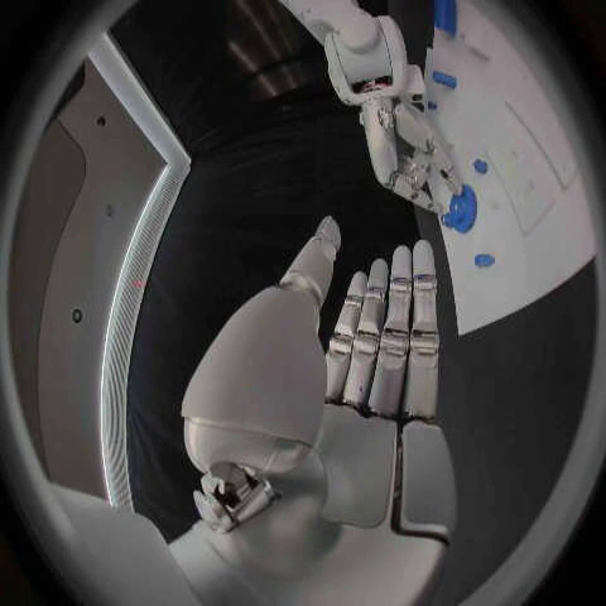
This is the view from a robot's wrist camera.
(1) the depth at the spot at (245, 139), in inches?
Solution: 46.5 inches
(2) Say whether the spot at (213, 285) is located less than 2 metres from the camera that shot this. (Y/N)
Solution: Y
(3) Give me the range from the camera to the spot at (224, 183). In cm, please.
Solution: 107.0 centimetres
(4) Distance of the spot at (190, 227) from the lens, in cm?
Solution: 105.6 centimetres
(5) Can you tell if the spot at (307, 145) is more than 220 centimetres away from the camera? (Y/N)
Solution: N
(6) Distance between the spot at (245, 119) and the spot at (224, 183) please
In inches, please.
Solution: 21.0 inches
